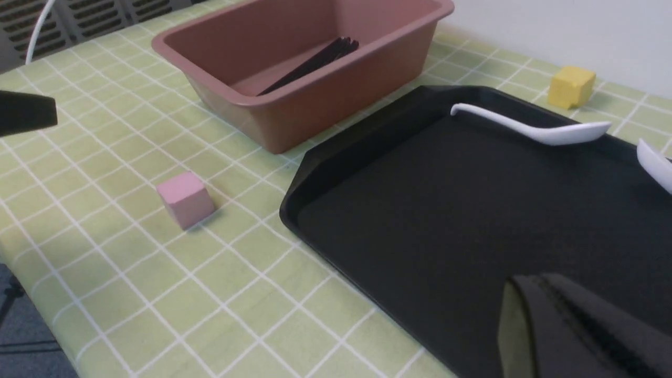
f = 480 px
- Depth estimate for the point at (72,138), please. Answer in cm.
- ~62.6 centimetres
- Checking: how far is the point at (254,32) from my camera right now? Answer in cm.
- ~65.7 centimetres
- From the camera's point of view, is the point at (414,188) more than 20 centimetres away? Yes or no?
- Yes
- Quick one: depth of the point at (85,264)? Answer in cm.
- ~45.6 centimetres
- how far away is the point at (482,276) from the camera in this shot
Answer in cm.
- ~38.9 centimetres
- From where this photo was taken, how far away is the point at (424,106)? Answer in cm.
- ~54.1 centimetres
